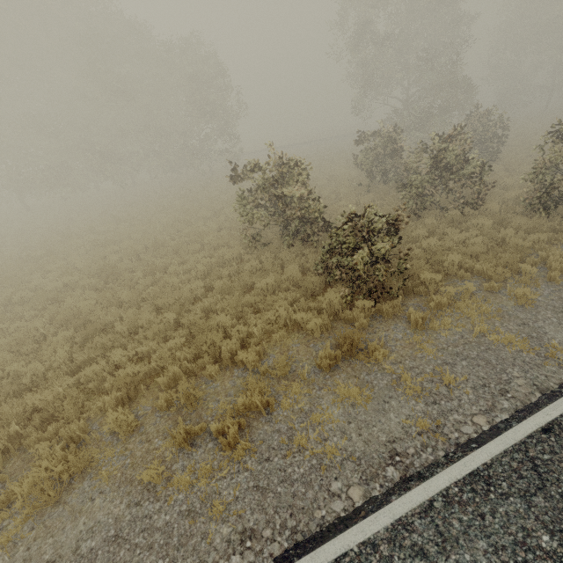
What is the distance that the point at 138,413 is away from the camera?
5645 mm

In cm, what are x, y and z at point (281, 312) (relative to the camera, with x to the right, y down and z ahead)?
(1, 81, 732)

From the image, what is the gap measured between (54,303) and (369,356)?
36.5 ft

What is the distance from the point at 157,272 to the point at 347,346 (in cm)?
801

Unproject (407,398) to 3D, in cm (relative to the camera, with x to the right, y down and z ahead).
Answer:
(222, 207, 496)

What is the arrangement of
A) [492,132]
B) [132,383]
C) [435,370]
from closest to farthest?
[435,370] < [132,383] < [492,132]

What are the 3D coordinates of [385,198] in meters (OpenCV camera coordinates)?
(5.34, -4.26, 14.42)

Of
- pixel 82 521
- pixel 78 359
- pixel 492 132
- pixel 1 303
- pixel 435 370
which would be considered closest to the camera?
pixel 82 521

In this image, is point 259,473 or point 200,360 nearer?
point 259,473

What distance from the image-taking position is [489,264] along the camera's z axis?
306 inches

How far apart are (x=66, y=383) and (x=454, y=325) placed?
29.6 feet

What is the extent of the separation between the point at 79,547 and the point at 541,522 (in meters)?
5.85

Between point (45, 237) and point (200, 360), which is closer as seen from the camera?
point (200, 360)

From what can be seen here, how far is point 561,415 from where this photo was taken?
14.0ft

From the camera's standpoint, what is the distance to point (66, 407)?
18.6ft

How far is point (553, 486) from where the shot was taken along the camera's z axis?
138 inches

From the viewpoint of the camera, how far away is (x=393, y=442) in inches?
174

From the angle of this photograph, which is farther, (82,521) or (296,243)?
(296,243)

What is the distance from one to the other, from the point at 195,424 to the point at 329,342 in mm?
3066

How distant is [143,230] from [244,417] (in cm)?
1457

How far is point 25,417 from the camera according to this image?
233 inches

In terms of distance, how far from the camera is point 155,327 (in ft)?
24.5

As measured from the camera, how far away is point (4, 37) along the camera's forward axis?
69.0 ft
